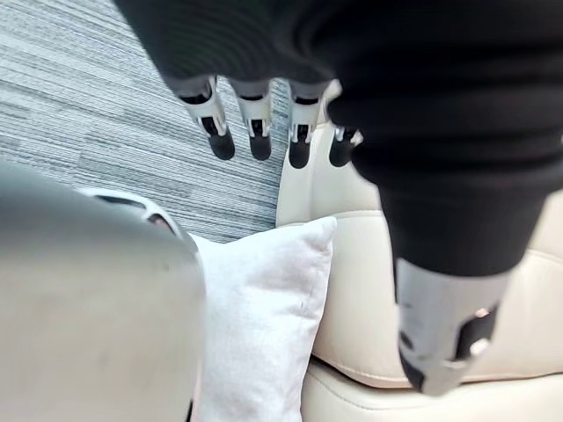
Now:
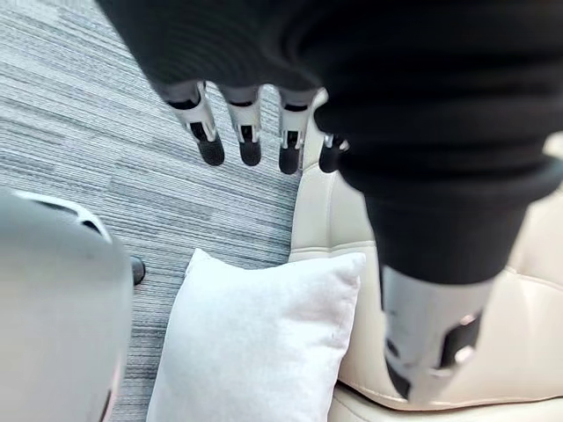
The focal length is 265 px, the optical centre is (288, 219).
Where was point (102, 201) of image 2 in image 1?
[71, 178]
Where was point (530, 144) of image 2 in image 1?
on the gripper
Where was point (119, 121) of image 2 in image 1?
[87, 92]
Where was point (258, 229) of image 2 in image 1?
[242, 207]
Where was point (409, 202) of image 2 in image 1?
on the gripper
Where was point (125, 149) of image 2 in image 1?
[94, 122]
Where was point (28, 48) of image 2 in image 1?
out of view
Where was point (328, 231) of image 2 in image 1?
[310, 206]
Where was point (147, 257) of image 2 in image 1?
hidden
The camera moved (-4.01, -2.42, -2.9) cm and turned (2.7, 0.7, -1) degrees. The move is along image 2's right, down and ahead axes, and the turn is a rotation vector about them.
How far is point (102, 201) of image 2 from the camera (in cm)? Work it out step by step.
In image 1: (71, 178)
Lens distortion: small
Without the rotation = (71, 178) rotated by (-2.7, -0.7, 1) degrees = (68, 187)
Shift in x = 68 − 102 = -34 px
Pixels from centre = 68 − 288 = -220 px
Depth = (focal length × move right − pixels from centre × move ahead) / shift = (265 × (-4.01) − (-220) × (-2.9)) / (-34) = (-1062.65 − 638) / (-34) = -1700.65 / (-34) = 50.0 cm
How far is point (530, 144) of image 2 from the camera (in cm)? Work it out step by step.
In image 1: it moves with the camera, so can't triangulate
Estimated depth ≈ 4.4 cm
